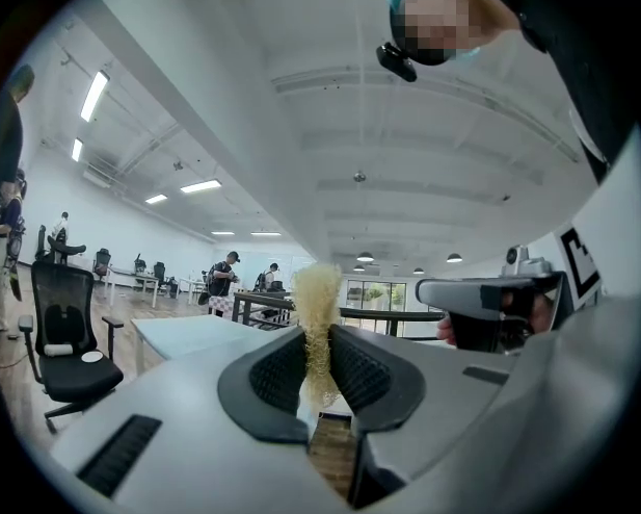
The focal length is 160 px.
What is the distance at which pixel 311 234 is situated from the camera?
3.732 m

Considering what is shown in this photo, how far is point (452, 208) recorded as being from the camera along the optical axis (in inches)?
137.82

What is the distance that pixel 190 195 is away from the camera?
3721mm

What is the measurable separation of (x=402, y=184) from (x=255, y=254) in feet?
16.113

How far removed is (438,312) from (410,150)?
2684mm

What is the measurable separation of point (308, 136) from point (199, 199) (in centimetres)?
395.5

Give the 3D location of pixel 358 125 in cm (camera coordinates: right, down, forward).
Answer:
(62.0, -206.8, 198.6)

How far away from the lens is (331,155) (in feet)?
8.638

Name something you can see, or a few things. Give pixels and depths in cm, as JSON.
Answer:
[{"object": "scrubber", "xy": [316, 303], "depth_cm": 10.5}]

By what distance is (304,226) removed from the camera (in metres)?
3.269

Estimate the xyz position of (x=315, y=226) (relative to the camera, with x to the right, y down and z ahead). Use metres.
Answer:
(-0.135, -0.804, 4.028)

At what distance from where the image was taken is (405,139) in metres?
2.065

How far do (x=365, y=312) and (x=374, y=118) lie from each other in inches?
103.92

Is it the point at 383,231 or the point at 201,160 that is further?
the point at 383,231

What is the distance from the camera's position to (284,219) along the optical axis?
233.0cm

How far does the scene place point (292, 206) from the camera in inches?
99.46

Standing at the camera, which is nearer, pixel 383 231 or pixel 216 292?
pixel 216 292
